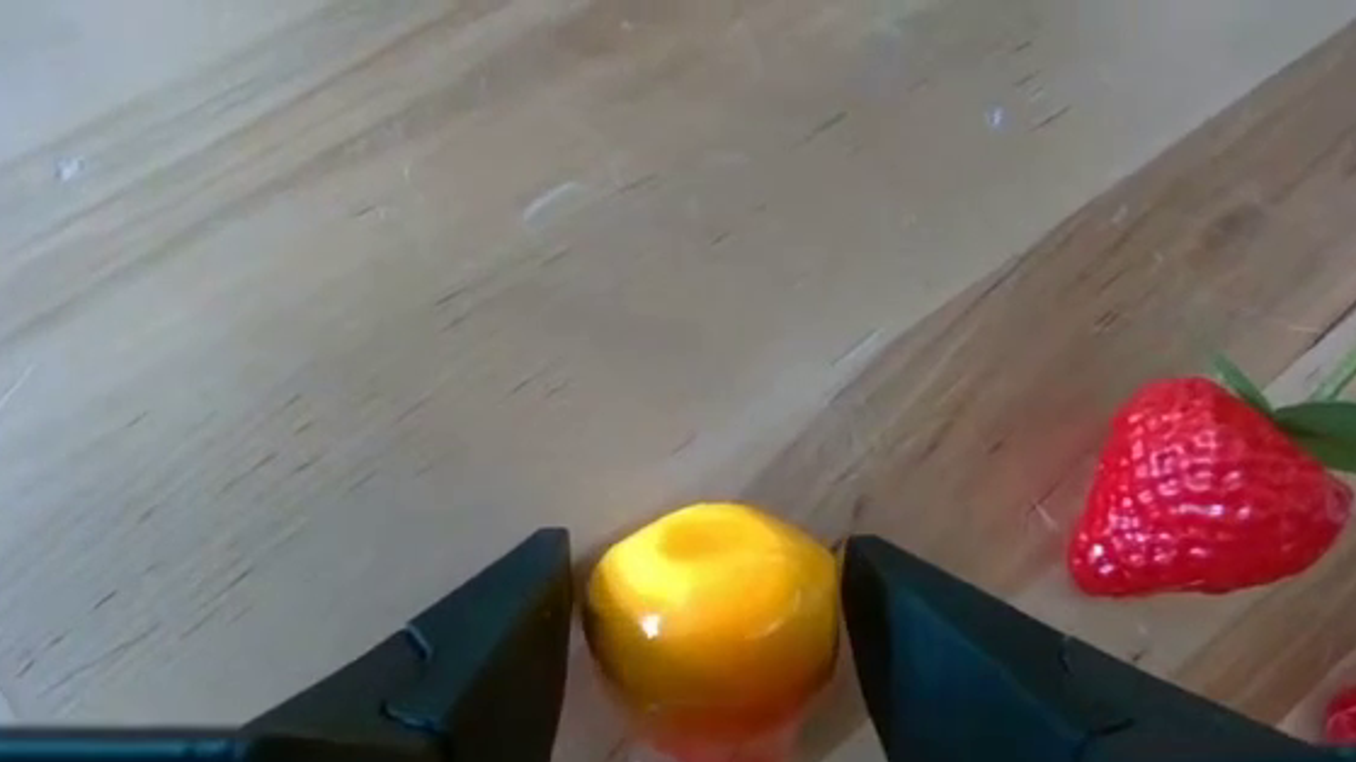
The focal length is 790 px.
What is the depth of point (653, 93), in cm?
11.7
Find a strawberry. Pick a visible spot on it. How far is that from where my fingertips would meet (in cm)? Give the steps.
Where the fingertips would meet: at (706, 580), depth: about 11.0 cm
Strawberry: at (1218, 501), depth: about 10.3 cm
Forward = object depth - fingertip depth = 10.3 - 11.0 = -0.7 cm
Right of the fingertips: about 6.8 cm
Down from the fingertips: about -1.1 cm
Straight-line distance = sqrt(forward^2 + right^2 + down^2) = sqrt((-0.7)^2 + 6.8^2 + (-1.1)^2) = 6.9 cm
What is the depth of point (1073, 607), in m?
0.123
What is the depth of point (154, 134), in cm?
10.2
